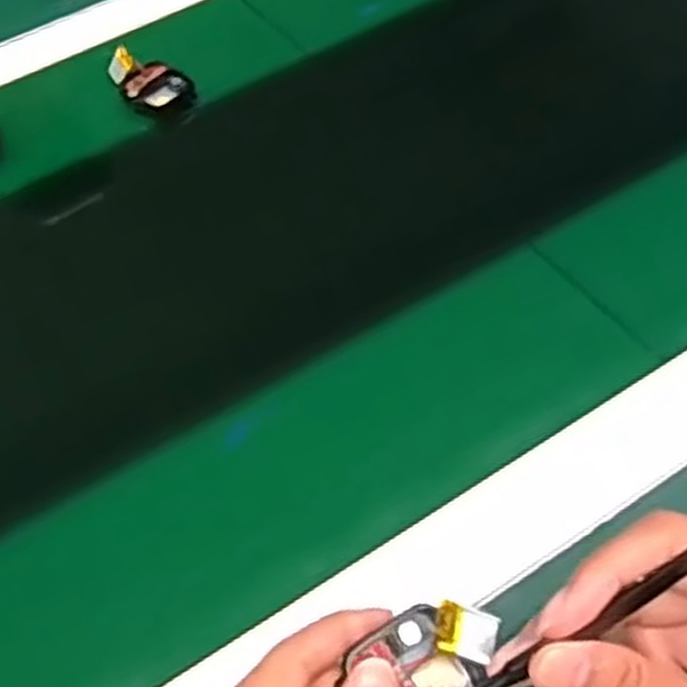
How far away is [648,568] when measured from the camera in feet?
0.98

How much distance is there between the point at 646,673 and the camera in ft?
0.98

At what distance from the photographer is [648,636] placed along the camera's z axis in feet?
1.05

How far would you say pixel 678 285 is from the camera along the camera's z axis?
0.48m

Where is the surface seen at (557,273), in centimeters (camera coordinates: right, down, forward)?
(10.8, -3.8, 48.6)

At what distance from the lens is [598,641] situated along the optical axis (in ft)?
1.01

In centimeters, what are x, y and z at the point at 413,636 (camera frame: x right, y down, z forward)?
(2.3, 10.2, 33.3)

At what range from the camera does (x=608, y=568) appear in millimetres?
301

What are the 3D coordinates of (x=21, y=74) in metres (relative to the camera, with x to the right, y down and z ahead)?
(-0.211, -0.176, 0.562)

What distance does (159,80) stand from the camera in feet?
1.87

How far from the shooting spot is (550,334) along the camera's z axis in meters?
0.48

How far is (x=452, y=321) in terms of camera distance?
1.589ft
